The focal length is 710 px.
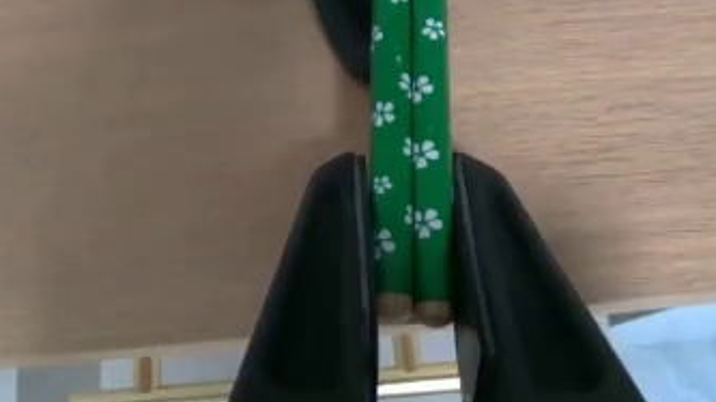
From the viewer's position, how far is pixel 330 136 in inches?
6.27

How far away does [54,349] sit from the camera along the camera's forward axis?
5.82 inches

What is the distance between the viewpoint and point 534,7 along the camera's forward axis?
170 millimetres

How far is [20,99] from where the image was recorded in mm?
161

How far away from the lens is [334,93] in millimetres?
162

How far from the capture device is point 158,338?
0.490 feet

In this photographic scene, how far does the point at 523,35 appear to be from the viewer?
0.552 ft

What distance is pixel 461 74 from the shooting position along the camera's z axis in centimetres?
16.5

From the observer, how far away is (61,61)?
0.530 feet
